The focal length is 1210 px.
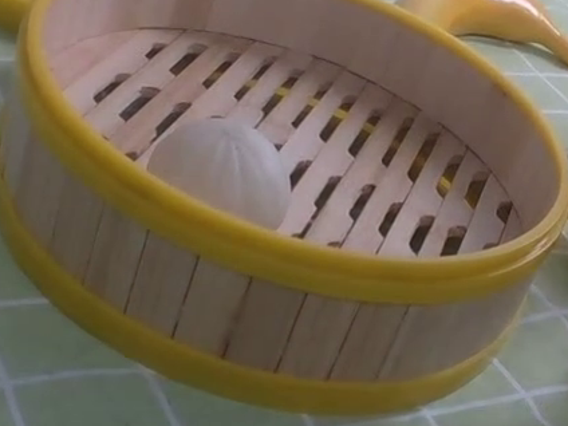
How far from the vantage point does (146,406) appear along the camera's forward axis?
0.386m

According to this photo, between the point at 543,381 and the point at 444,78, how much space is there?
151 millimetres

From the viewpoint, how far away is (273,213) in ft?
1.350

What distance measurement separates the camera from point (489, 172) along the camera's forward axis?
0.514 meters

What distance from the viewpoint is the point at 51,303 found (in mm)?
412

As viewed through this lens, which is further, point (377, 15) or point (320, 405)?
point (377, 15)

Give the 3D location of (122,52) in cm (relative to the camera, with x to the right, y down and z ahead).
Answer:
(-6.7, -6.7, 50.8)

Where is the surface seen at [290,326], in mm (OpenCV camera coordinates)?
(2, 36, 384)

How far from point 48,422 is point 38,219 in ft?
0.249

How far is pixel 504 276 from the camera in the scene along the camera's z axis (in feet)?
1.339

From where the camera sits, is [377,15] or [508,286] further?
[377,15]

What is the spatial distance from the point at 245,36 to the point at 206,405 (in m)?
0.216

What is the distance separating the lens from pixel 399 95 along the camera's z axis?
0.555 meters

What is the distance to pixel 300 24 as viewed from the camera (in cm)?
55.4

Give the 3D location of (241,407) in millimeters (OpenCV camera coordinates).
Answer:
(-14, 65, 400)

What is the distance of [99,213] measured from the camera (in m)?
0.385

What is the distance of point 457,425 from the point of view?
0.425 m

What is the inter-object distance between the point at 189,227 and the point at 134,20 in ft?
0.587

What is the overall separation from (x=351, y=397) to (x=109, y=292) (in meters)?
0.088

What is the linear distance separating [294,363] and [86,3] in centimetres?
18.1
